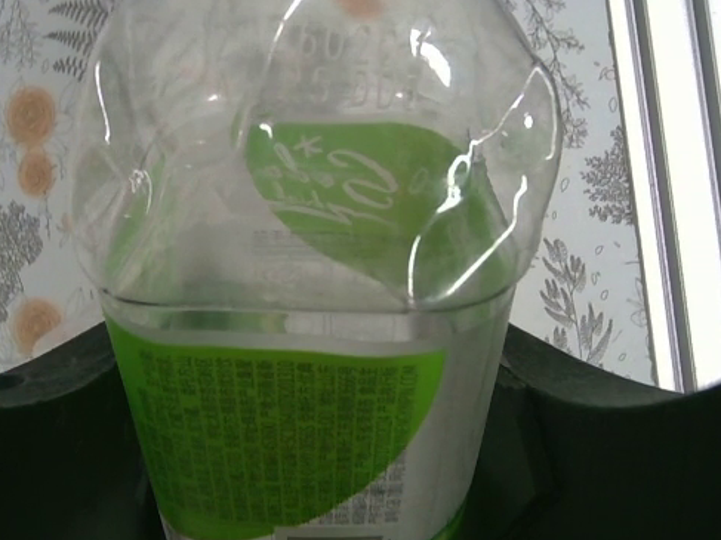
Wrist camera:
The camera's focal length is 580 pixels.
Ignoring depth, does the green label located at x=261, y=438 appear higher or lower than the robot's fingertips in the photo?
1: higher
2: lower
2
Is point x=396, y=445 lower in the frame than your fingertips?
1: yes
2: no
1
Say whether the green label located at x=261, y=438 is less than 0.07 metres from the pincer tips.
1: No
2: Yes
1
